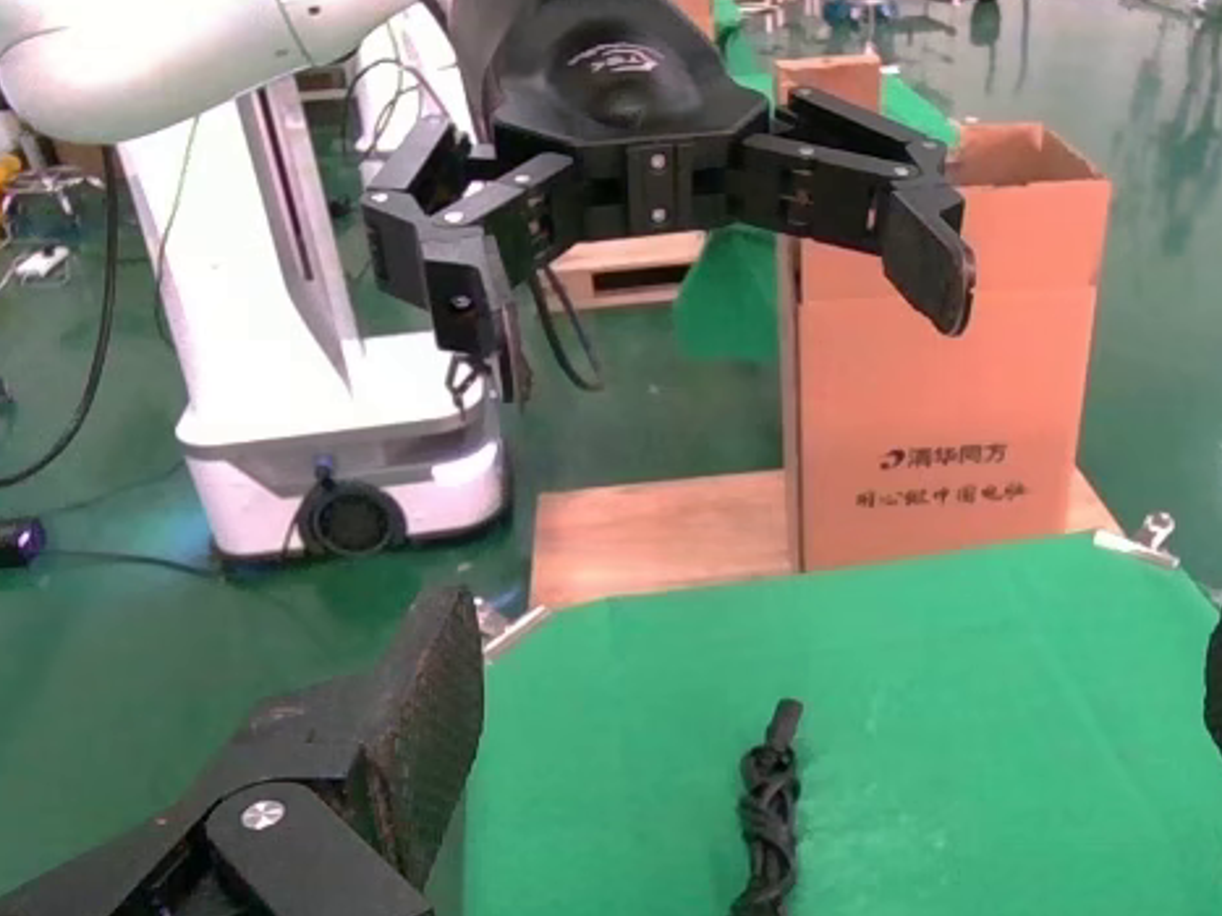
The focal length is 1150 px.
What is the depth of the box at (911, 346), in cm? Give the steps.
Actual span ≈ 43.8 cm
Edges: (783, 350), (1089, 341)
Span in the image = √((1089 − 783)² + (350 − 341)²) = 306 px
Distance from the camera = focal length × actual span ÷ span in the image = 1150 × 43.8 ÷ 306 = 164.6 cm
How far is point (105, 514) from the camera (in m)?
2.626
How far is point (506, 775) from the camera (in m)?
0.822
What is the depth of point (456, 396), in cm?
217.0
